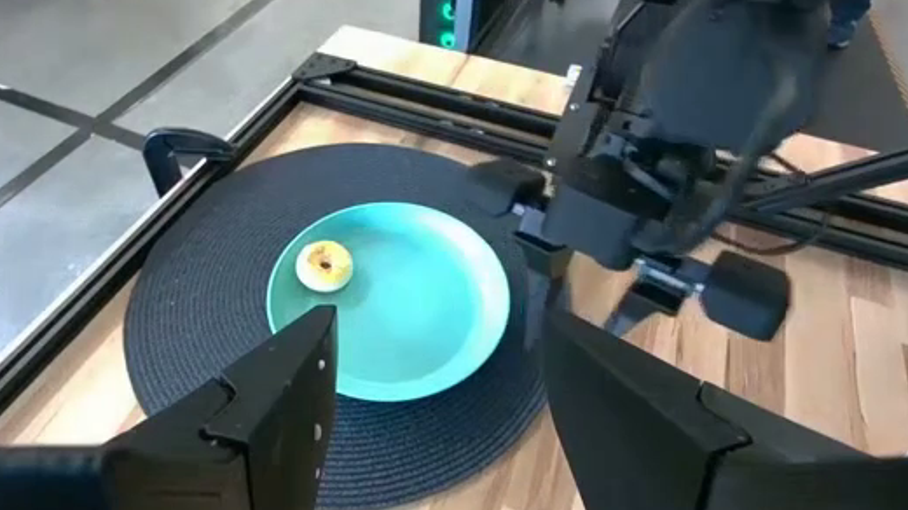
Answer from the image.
With respect to the fingertips, the yellow donut at column 323, row 266 shows up on the left side of the frame.
Seen from the camera, the offset of the yellow donut at column 323, row 266 from the teal plate at column 430, row 313 is 9.4 cm left, 4.0 cm up and 1.8 cm forward.
